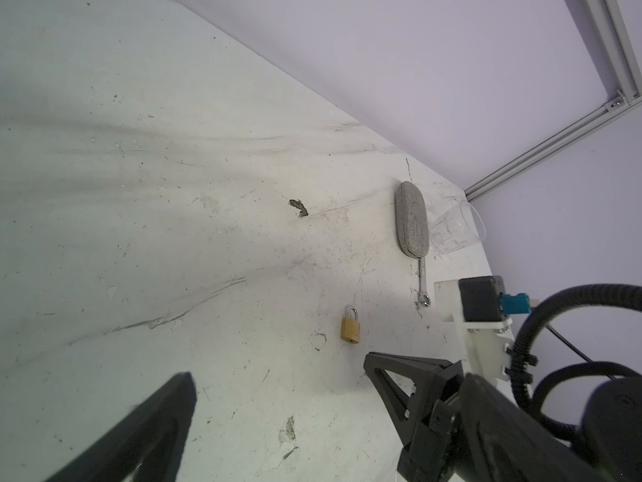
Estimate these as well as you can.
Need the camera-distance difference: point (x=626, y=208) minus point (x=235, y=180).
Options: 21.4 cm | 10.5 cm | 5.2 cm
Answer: 21.4 cm
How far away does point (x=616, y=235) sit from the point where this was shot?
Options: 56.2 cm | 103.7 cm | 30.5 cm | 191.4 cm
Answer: 56.2 cm
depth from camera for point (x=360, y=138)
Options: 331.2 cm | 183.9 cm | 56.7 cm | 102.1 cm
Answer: 56.7 cm
